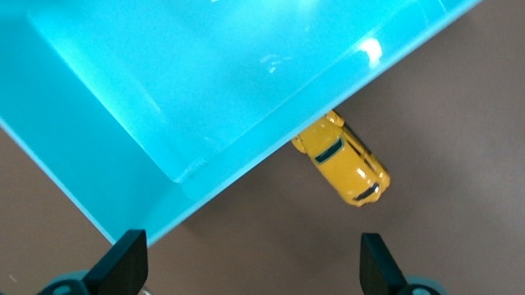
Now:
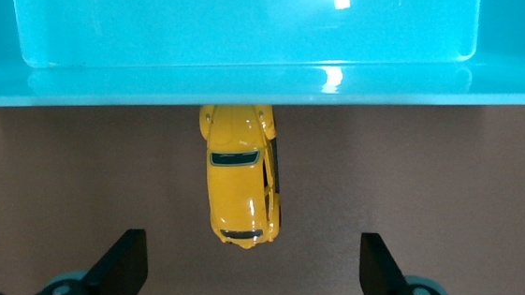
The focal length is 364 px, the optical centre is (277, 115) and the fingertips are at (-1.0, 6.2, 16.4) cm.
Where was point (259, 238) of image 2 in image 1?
[379, 188]
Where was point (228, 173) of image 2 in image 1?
[332, 162]
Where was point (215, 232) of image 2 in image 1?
[350, 203]
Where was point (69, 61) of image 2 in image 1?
[197, 164]
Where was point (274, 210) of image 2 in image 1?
[376, 165]
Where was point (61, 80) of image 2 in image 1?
[202, 179]
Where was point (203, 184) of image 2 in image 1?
[322, 179]
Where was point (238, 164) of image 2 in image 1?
[334, 153]
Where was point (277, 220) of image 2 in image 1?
[383, 170]
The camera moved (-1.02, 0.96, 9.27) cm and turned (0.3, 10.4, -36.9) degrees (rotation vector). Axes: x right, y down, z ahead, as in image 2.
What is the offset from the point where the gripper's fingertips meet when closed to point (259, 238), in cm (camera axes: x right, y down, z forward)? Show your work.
Match in image 1: (379, 188)
Lens distortion: small
Corrected for the turn = (379, 188) rotated by (-0.3, -10.4, 36.9) degrees = (252, 214)
Disparity in y = 214 − 238 = -24 px
Pixels from centre = 214 − 115 = 99 px
Depth = (focal length × move down − pixels from centre × move ahead) / disparity = (364 × 0.96 − 99 × 9.27) / (-24) = (349.44 − 917.73) / (-24) = -568.29 / (-24) = 23.7 cm
Right of the camera = (x − centre x) × depth / focal length = (259 − 277) × 23.7 / 364 = -1.2 cm
Down from the camera = (y − centre y) × depth / focal length = (238 − 115) × 23.7 / 364 = 8.0 cm
Offset = (right, down, depth) − fingertips = (-1.2, 8.0, 23.7) − (-1.0, 6.2, 16.4) = (-0.2, 1.8, 7.3) cm
Between the fingers? no
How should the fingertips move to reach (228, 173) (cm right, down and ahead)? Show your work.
Match in image 1: (332, 162)
Lens distortion: small
Corrected for the turn = (332, 162) rotated by (-0.3, -10.4, 36.9) degrees = (230, 167)
Disparity in y = 167 − 173 = -6 px, too small to triangulate
Depth ≈ 21.8 cm
Right of the camera = (x − centre x) × depth / focal length = (228 − 277) × 21.8 / 364 = -2.9 cm
Down from the camera = (y − centre y) × depth / focal length = (173 − 115) × 21.8 / 364 = 3.5 cm
Offset = (right, down, depth) − fingertips = (-2.9, 3.5, 21.8) − (-1.0, 6.2, 16.4) = (-1.9, -2.7, 5.4) cm
Between the fingers? no
